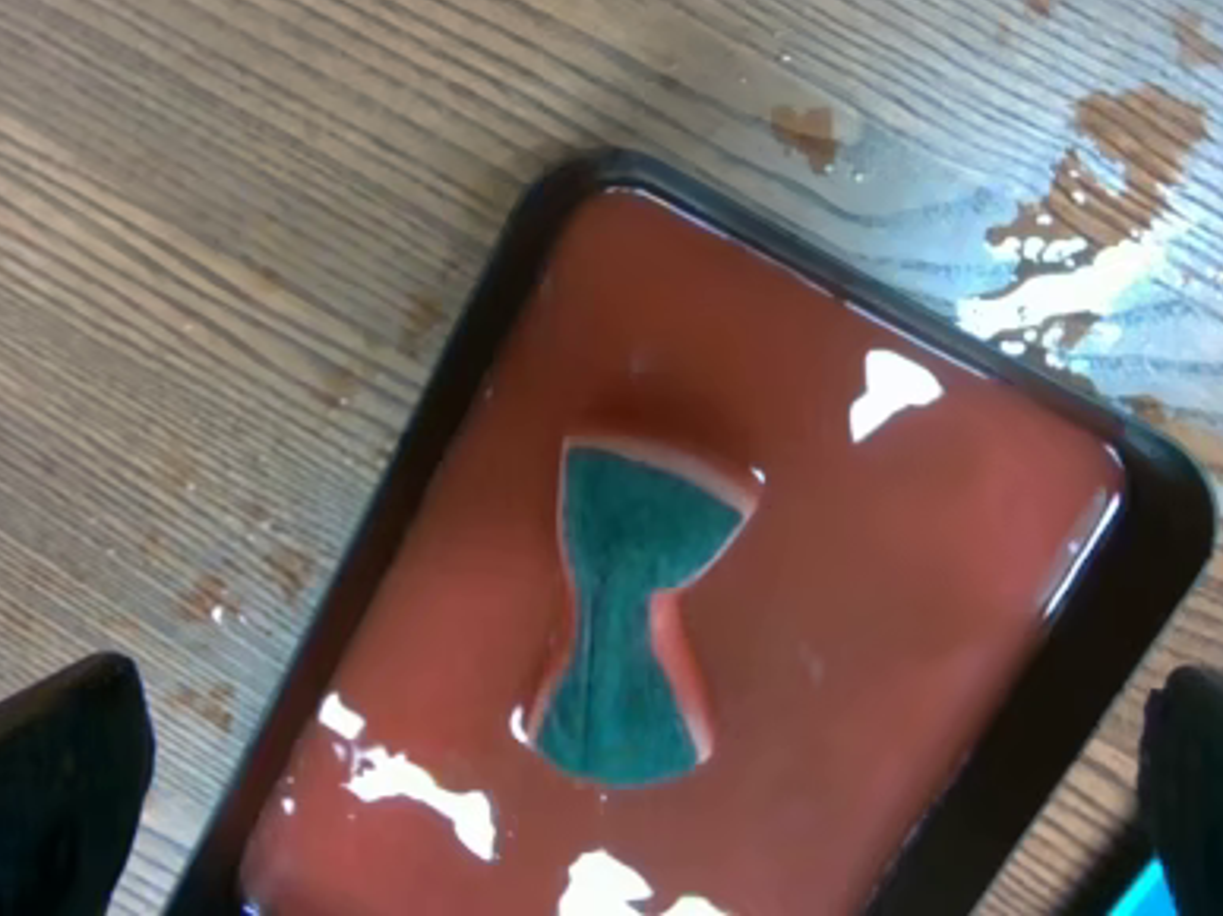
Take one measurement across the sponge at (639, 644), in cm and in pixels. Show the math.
Physical size: about 9.2 cm
Edge pixels: (624, 783), (662, 447)
Size in the image = sqrt((662 - 624)^2 + (783 - 447)^2) = 338 px
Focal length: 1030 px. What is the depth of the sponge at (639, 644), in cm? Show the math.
Depth = focal length * physical size / size in the image = 1030 * 9.2 / 338 = 28.0 cm
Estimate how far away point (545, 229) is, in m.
0.279
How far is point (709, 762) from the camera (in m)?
0.302
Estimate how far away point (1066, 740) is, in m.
0.259
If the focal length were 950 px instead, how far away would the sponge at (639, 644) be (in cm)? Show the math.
Depth = focal length * physical size / size in the image = 950 * 9.2 / 338 = 25.9 cm
